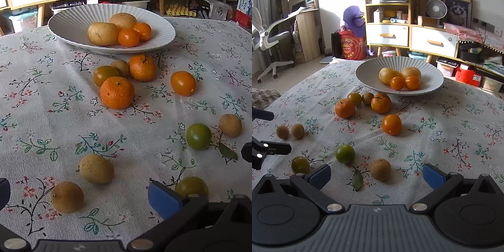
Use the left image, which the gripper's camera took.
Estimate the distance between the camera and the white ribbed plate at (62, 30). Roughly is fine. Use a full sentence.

From the lens, the white ribbed plate at (62, 30) is about 31 cm away.

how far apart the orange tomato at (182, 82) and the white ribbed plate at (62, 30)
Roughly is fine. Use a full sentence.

The distance separating the orange tomato at (182, 82) and the white ribbed plate at (62, 30) is roughly 20 cm.

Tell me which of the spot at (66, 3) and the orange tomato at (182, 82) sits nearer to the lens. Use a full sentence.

Between the spot at (66, 3) and the orange tomato at (182, 82), the one more in the foreground is the orange tomato at (182, 82).

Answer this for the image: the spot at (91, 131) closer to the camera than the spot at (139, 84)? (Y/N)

Y.

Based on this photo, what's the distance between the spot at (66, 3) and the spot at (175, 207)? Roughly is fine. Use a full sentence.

From the spot at (66, 3) to the spot at (175, 207) it is 122 cm.

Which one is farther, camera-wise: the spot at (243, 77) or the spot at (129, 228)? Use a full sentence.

Seen from the camera, of the spot at (243, 77) and the spot at (129, 228) the further one is the spot at (243, 77).

